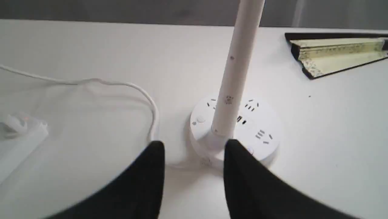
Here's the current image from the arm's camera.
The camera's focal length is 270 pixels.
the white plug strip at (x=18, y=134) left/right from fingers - Left by 25cm
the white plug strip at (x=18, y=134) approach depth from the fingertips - 26cm
